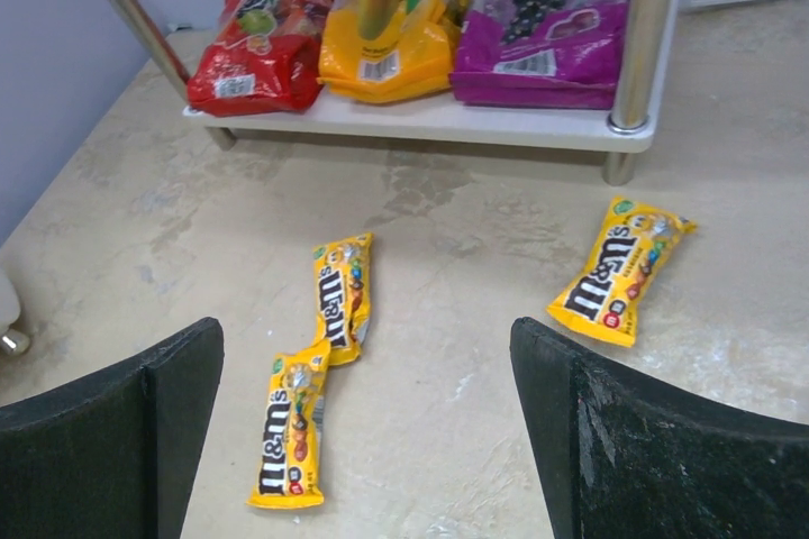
- Trimming a strip off just one side edge, which side, left or right, would you crop to cut out the red pouch located at (255, 78) but keep the packet located at (642, 230)?
- Left
- If you stood opposite the camera facing the lens, which side is the red pouch located at (255, 78) on, left or right?
- Right
- If the purple pouch located at (543, 45) were removed, would the number of items to the right of the gripper, from the camera's view, go down?
- Yes
- If the purple pouch located at (543, 45) must end up exactly halfway across the photo, which way does it travel, right or left?
- Left
